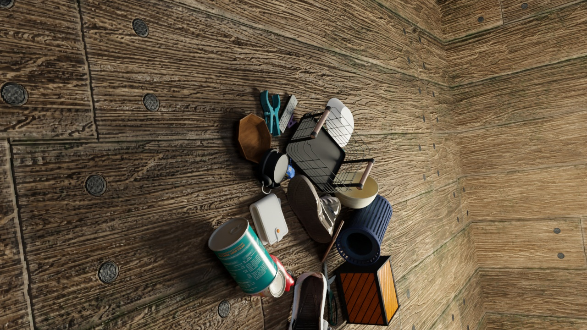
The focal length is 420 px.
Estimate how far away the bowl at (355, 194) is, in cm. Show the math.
Edge pixels: (343, 205), (373, 178)
Real size parallel to the image plane ≈ 13.2 cm
Size in the image = √((373 - 343)² + (205 - 178)²) = 40 px
Depth = focal length × real size / size in the image = 420 × 13.2 / 40 = 138.6 cm
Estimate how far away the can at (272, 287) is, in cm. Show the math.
Edge pixels: (253, 295), (280, 270)
Real size parallel to the image plane ≈ 9.0 cm
Size in the image = √((280 - 253)² + (295 - 270)²) = 37 px
Depth = focal length × real size / size in the image = 420 × 9.0 / 37 = 102.2 cm
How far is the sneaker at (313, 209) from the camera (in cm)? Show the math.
Edge pixels: (286, 192), (334, 225)
Real size parallel to the image plane ≈ 16.9 cm
Size in the image = √((334 - 286)² + (225 - 192)²) = 58 px
Depth = focal length × real size / size in the image = 420 × 16.9 / 58 = 122.4 cm
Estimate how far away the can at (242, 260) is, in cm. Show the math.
Edge pixels: (220, 225), (268, 285)
Real size parallel to the image plane ≈ 17.3 cm
Size in the image = √((268 - 220)² + (285 - 225)²) = 77 px
Depth = focal length × real size / size in the image = 420 × 17.3 / 77 = 94.4 cm
